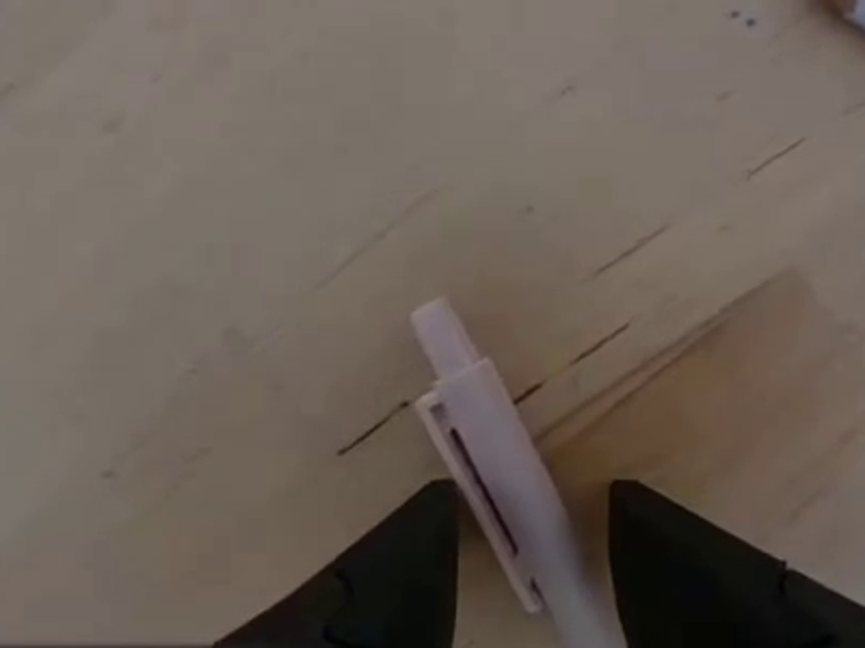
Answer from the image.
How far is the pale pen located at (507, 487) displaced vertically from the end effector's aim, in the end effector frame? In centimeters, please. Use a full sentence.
Measured in the wrist cam image, the pale pen located at (507, 487)'s vertical distance from the end effector's aim line is 0.4 cm up.
